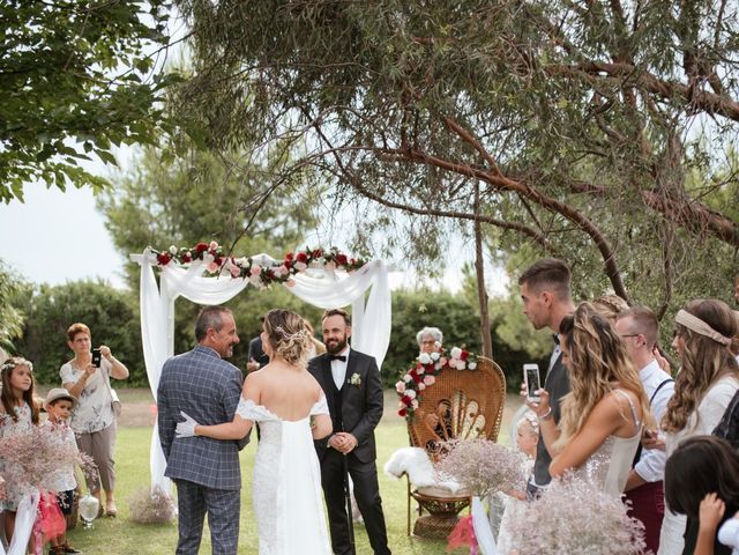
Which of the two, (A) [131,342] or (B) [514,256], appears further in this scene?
(A) [131,342]

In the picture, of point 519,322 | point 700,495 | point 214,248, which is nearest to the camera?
point 700,495

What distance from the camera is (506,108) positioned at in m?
5.04

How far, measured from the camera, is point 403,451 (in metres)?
7.65

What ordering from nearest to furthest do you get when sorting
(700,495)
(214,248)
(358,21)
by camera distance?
(700,495), (358,21), (214,248)

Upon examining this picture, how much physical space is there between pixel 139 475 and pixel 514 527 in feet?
31.3

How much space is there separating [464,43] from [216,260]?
418 centimetres

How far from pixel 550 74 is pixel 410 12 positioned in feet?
2.97

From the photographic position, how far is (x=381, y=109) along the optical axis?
5277 millimetres

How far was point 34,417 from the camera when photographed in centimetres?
651

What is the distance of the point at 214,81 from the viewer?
5734 millimetres

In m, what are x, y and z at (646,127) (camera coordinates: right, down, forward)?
(1.60, -0.86, 5.21)

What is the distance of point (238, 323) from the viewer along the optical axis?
23.2 meters

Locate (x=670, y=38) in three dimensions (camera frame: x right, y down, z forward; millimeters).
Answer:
(1635, -1296, 4898)

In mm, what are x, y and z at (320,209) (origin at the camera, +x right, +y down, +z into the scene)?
(-305, -420, 5609)

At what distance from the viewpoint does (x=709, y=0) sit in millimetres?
5156

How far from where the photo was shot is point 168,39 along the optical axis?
6.11m

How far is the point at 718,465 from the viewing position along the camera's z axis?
2713 mm

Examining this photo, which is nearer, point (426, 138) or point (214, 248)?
point (426, 138)

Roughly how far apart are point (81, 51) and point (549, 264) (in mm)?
6271

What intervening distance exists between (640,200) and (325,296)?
411 centimetres

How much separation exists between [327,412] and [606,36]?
2.83 m

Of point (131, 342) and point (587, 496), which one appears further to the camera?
point (131, 342)
